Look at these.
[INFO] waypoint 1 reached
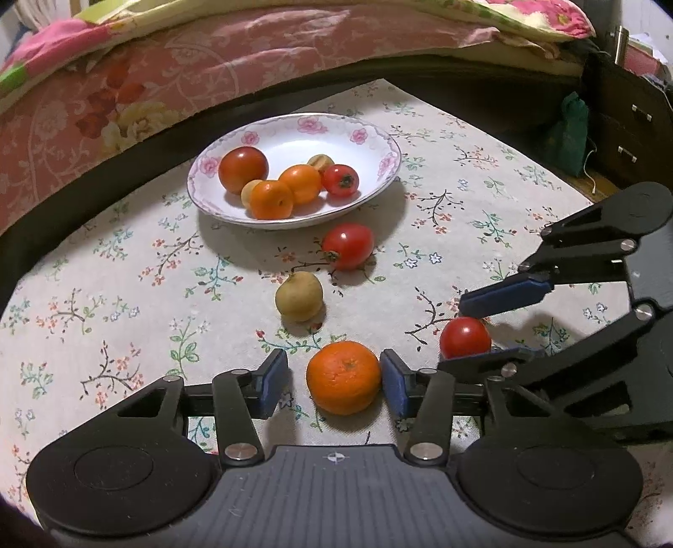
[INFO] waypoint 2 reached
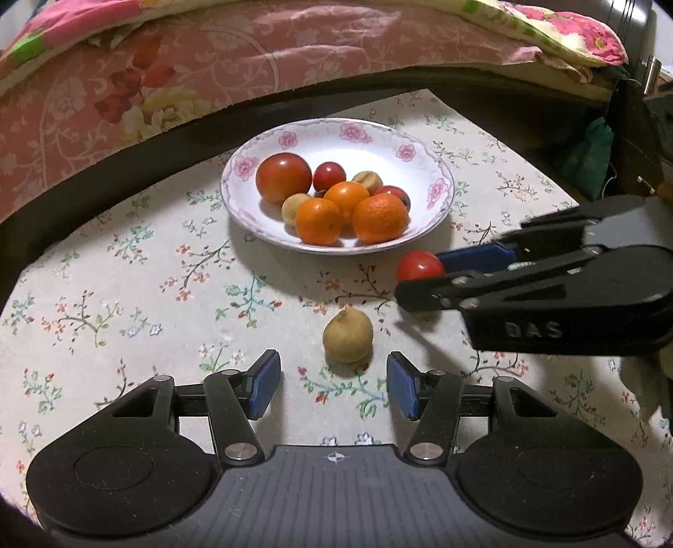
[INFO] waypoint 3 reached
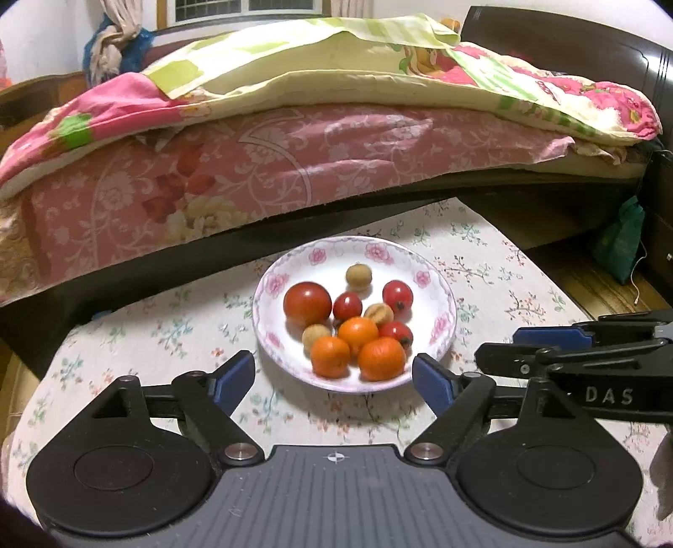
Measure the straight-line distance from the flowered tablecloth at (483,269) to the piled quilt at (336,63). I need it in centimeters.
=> ~32.2 cm
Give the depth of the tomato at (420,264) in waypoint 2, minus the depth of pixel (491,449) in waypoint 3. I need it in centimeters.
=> 12.2 cm
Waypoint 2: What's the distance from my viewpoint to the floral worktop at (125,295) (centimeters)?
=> ~19.6 cm
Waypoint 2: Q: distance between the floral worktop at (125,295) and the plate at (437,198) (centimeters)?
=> ~24.7 cm
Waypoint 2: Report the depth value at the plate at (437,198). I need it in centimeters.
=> ~22.6 cm
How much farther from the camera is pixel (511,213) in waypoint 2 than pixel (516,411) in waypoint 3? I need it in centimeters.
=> 18.1 cm
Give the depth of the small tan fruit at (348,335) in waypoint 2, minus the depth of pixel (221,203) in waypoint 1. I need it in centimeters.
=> -8.2 cm
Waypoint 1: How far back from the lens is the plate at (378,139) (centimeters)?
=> ~26.8 cm
